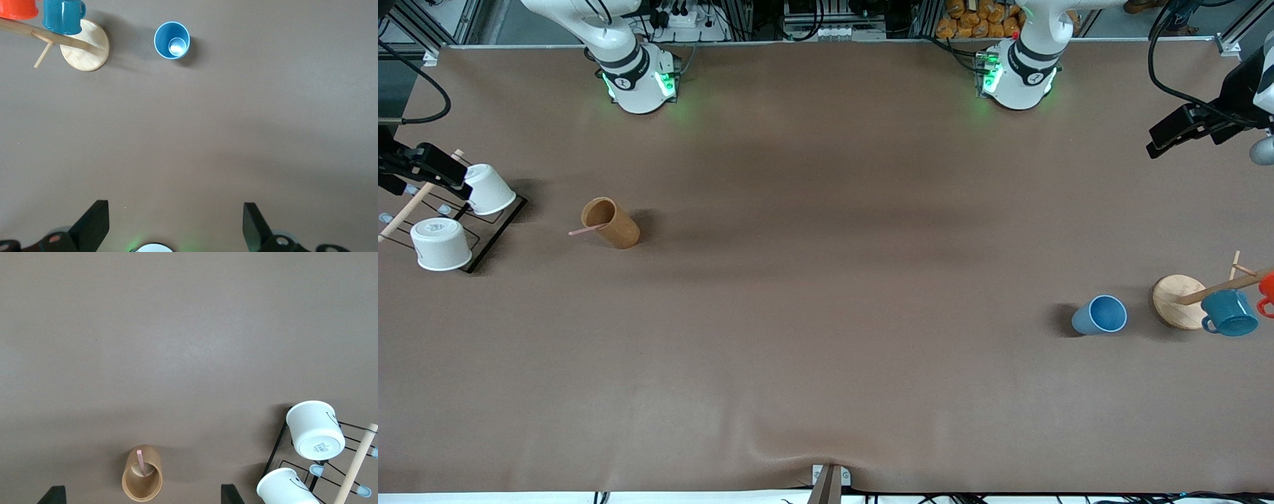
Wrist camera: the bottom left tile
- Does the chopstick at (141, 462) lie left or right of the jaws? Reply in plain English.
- left
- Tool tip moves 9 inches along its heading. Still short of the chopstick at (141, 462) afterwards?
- yes
